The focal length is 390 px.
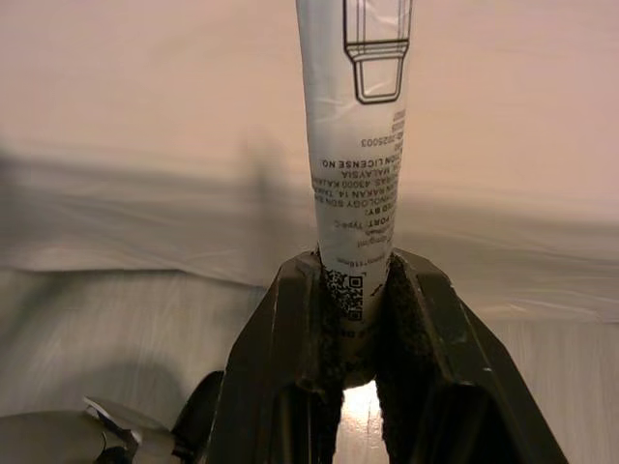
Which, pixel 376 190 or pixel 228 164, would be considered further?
pixel 228 164

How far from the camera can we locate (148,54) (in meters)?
0.305

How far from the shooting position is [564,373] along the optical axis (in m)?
0.626

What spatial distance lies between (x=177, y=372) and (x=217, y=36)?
20.22 inches

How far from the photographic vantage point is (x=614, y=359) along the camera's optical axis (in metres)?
0.647

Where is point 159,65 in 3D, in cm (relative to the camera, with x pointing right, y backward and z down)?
(-11.5, -30.2, -12.6)

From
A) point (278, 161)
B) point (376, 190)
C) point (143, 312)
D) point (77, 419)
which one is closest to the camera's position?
point (376, 190)

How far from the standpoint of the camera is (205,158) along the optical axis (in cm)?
28.3

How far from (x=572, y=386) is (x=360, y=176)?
2.428 ft

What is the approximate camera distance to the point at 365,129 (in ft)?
0.202

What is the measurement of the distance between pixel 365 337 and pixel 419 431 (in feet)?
0.064

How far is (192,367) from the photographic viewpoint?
2.055 ft

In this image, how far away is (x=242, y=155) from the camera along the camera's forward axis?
0.283m

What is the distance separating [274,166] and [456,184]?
127mm

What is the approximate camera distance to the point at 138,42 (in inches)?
12.13

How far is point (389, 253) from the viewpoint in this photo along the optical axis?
2.87 inches

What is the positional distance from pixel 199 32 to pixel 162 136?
93 millimetres

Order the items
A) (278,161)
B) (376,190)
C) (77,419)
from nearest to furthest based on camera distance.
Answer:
1. (376,190)
2. (278,161)
3. (77,419)

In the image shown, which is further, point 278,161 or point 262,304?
point 278,161

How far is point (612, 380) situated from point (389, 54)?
31.35 inches

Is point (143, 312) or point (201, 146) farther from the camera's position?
point (143, 312)

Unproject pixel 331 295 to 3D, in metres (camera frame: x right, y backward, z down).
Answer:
(0.004, -0.075, 0.013)

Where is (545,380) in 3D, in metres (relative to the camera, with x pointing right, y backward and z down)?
(0.377, -0.622, 0.243)
